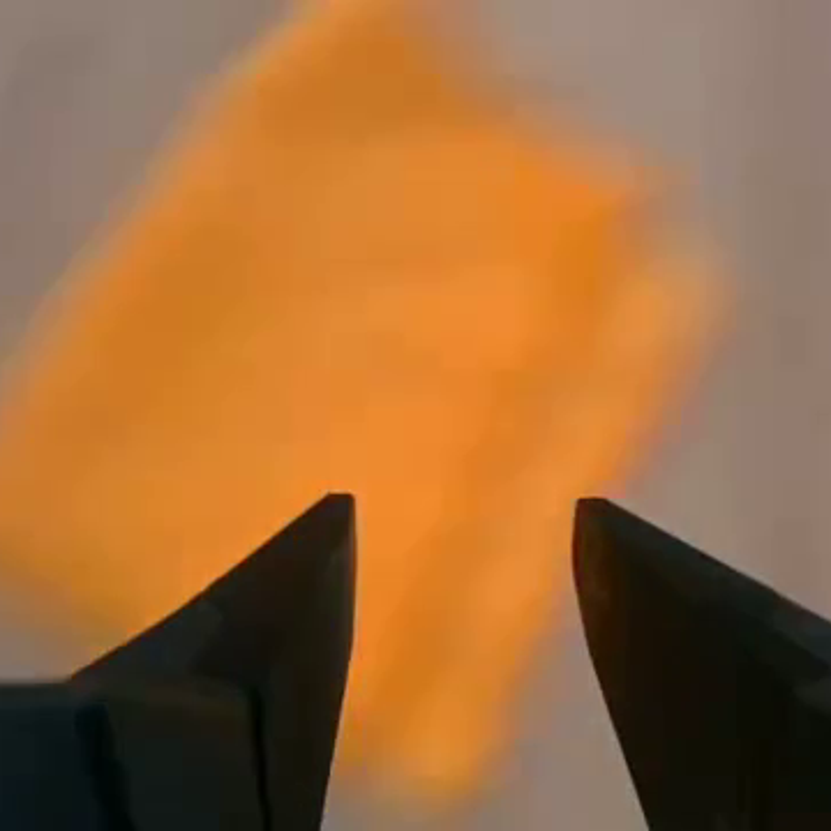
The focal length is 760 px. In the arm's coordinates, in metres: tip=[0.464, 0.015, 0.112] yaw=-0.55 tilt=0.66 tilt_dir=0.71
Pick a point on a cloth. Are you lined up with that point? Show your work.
Cloth: pixel (335, 347)
Where the gripper would land if lowered vertically: (344, 582)
Gap right in the image ≈ -0.005 m
Gap up in the image ≈ 0.072 m
Image right, in the arm's axes = (cos(yaw), sin(yaw)) = (cos(-0.55), sin(-0.55)) = (0.853, -0.523)
Image up, in the arm's axes = (-sin(yaw), cos(yaw)) = (0.523, 0.853)
Move = gap right × image right + gap up × image up = -0.005 × (0.853, -0.523) + 0.072 × (0.523, 0.853) = (0.033, 0.064) m
Target = tip + move = (0.464, 0.015) + (0.033, 0.064) = (0.497, 0.079) m
Length of the move = √(0.033² + 0.064²) = 0.072 m
Lined up (within 0.02 m)? 0.072 ≥ 0.02, so no
